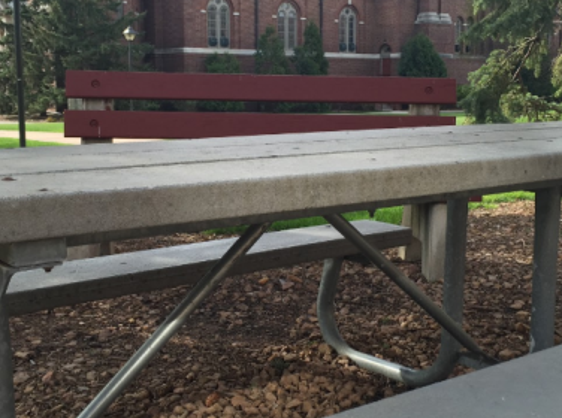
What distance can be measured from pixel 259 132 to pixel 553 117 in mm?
5497

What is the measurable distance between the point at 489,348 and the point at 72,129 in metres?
2.57

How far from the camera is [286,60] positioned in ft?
106

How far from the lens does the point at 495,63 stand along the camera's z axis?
8573 mm

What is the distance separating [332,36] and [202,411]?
111 feet

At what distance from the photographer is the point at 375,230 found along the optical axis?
358cm

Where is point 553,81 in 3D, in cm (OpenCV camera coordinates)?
(383, -180, 1079)

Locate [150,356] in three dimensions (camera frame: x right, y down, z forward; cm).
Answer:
(-31, 35, 182)

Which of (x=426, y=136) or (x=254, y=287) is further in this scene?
(x=254, y=287)

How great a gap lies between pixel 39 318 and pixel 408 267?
2098 mm

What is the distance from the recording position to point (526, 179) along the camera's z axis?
6.27 ft

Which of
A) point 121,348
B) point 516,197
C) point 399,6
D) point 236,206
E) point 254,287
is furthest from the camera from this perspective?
point 399,6

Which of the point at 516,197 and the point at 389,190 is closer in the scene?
the point at 389,190

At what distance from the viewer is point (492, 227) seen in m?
5.67

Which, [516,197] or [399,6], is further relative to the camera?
[399,6]

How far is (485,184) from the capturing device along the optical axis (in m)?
1.76

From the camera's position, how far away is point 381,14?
36841 mm

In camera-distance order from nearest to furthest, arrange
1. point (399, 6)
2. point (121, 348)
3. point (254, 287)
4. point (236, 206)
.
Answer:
1. point (236, 206)
2. point (121, 348)
3. point (254, 287)
4. point (399, 6)

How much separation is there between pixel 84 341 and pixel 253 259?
94 centimetres

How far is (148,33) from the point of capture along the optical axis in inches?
1244

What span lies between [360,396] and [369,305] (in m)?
1.11

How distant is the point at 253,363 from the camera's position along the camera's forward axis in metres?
3.10

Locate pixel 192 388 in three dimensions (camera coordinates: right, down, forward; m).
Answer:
(-0.33, 0.66, 2.84)
